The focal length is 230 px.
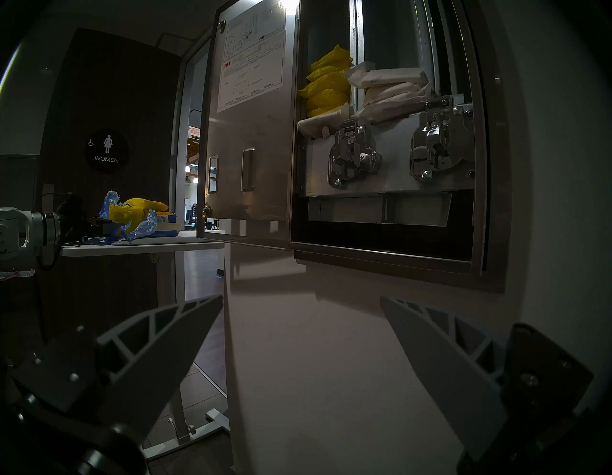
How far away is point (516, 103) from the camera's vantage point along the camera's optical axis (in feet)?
0.722

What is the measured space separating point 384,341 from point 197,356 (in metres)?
1.879

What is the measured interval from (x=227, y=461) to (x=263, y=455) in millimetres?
527

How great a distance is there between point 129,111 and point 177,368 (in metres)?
2.004

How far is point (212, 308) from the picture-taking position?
0.321 feet

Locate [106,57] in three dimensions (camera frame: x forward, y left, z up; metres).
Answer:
(1.214, 1.359, 1.234)

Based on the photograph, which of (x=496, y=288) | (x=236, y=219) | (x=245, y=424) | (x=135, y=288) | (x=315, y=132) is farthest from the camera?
(x=135, y=288)

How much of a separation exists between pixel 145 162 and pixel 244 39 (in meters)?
1.452

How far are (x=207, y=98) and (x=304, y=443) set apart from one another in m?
0.876

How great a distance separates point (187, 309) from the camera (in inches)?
3.39

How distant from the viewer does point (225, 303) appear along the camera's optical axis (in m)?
0.666

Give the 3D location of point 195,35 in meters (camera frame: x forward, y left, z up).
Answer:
(1.430, 0.779, 1.459)

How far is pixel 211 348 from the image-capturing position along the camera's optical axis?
1895 mm

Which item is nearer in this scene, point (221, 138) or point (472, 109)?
point (472, 109)

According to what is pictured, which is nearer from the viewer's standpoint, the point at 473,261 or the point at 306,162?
the point at 473,261

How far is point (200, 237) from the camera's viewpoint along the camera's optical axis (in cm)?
58.6

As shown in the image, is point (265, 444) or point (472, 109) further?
point (265, 444)

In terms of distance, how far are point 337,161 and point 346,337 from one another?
0.955 ft

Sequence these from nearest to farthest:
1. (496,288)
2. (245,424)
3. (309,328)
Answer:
(496,288)
(309,328)
(245,424)

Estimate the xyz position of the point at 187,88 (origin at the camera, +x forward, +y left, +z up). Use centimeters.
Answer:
(172.2, 93.2, 119.3)

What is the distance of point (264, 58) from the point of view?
45.8cm

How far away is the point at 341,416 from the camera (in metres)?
0.397

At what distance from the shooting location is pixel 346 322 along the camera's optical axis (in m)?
0.394
